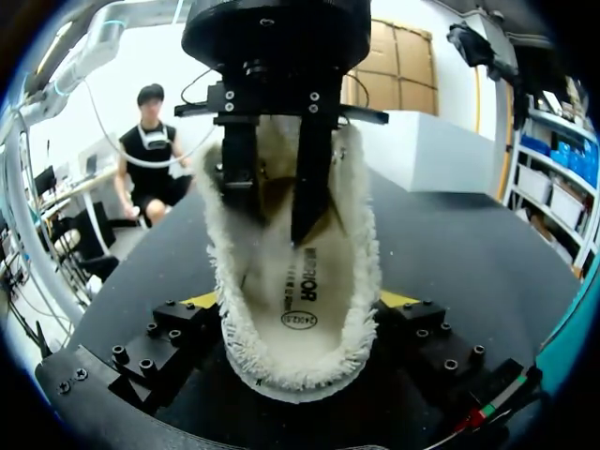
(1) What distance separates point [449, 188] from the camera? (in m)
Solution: Roughly 0.315m.
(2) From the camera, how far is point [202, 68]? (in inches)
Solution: Roughly 40.7in.
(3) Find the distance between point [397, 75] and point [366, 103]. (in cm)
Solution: Roughly 38.8cm.
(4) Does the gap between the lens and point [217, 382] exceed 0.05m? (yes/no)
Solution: Yes.
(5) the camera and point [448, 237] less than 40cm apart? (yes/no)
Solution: Yes.
